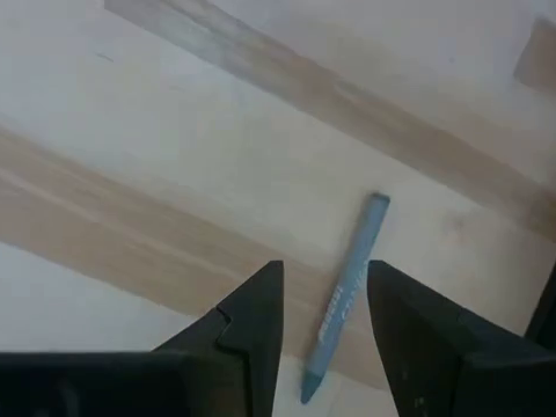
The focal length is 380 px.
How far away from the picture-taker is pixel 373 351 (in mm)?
156

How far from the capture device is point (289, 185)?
0.482 feet

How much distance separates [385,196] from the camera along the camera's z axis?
152 millimetres

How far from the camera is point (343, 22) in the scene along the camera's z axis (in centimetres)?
14.6

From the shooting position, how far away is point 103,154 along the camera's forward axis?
0.14 m

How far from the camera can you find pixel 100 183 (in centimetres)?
13.8

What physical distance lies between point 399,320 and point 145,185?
0.10 meters

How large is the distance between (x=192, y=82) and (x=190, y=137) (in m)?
0.02

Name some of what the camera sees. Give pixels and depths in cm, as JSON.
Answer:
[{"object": "slim grey-blue crayon", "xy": [348, 294], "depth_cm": 15.3}]

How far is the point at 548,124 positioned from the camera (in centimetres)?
16.0

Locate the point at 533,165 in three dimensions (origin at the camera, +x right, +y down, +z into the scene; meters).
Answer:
(0.112, -0.019, 0.160)

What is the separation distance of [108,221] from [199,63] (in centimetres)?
6.7

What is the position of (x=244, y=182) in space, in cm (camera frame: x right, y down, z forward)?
(-1.2, -1.0, 14.5)

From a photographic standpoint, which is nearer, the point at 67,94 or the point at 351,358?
the point at 67,94

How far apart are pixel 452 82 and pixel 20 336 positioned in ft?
0.63

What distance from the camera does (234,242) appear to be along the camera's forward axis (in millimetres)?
145
